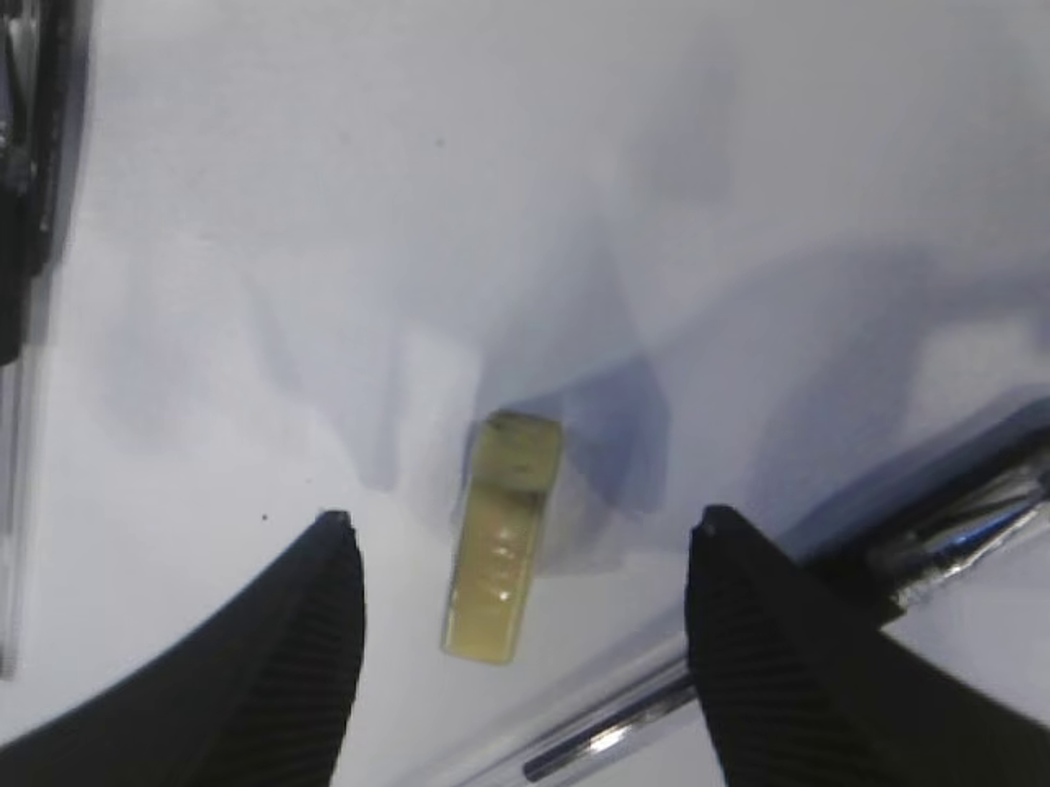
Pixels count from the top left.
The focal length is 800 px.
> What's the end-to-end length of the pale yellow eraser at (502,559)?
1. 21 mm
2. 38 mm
2. 38 mm
